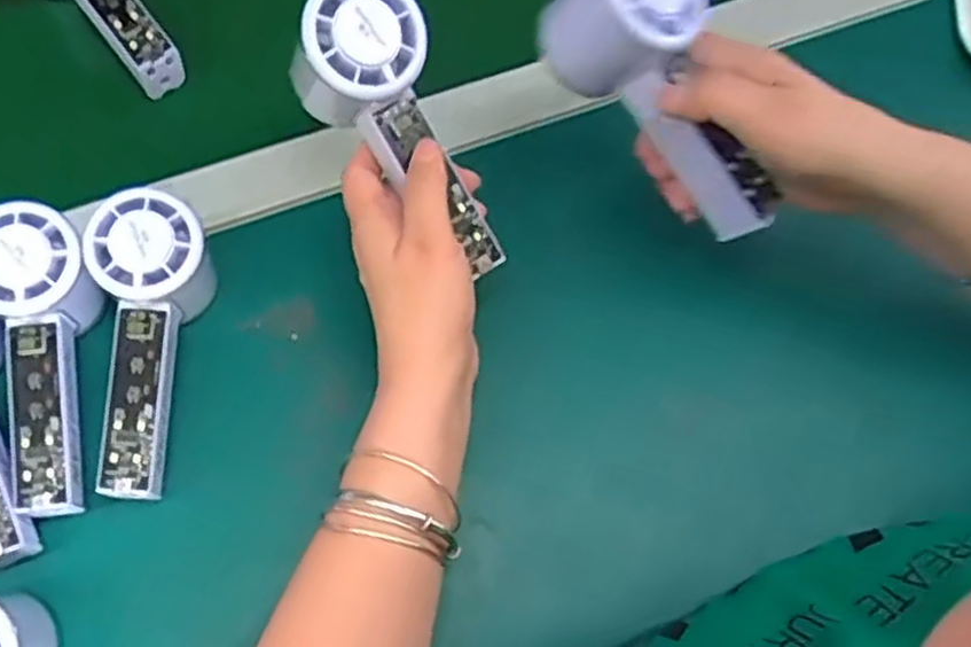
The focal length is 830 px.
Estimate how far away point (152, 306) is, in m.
0.396
